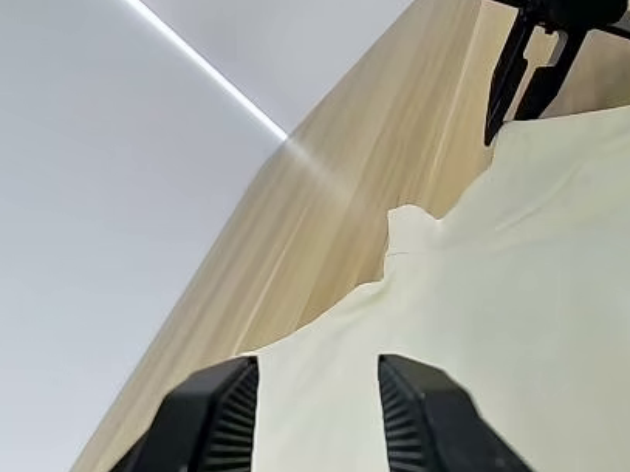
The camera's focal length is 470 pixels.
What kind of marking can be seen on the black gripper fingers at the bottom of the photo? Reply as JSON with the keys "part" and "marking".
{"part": "black gripper fingers", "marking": "ridges"}
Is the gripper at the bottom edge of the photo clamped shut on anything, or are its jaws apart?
Its jaws are apart, and it doesn't appear to be clamped shut on anything.
What's the z-distance of the spot at pixel x=214, y=451 from the camera, in centimeters? Roughly is fine. Spell it out.
Six centimetres
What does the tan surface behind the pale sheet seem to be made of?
It seems to be made of wood or a wood-look material.
how far the light strip located at x=158, y=23 from the spot at pixel x=152, y=316
Give it in centimeters. Roughly is fine. Spell it out.
Fifty-eight centimetres
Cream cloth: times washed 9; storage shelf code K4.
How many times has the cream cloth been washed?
9 times
